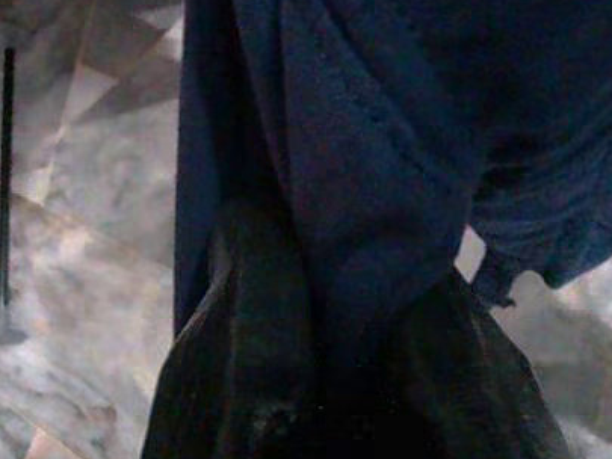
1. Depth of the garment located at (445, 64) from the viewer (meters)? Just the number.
0.065
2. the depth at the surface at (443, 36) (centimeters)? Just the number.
6.4
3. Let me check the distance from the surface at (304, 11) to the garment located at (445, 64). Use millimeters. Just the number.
16
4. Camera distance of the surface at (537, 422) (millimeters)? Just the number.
60
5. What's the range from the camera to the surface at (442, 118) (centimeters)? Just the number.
6.4
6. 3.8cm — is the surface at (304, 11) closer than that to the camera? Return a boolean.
false
